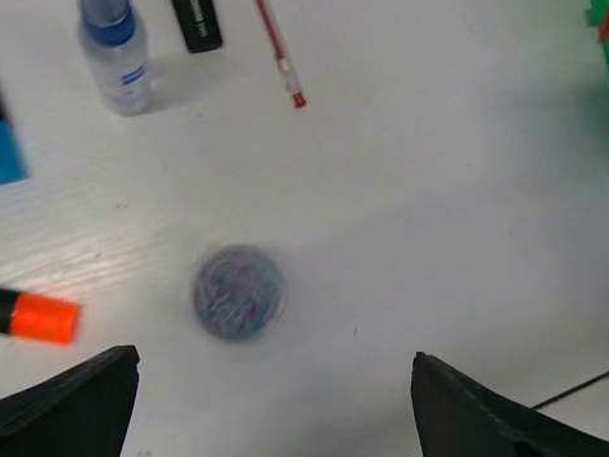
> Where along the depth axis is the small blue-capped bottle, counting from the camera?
219mm
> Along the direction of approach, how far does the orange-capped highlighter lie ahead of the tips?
97mm
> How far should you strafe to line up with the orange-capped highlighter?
153mm to the left
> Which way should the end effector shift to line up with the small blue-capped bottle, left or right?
left
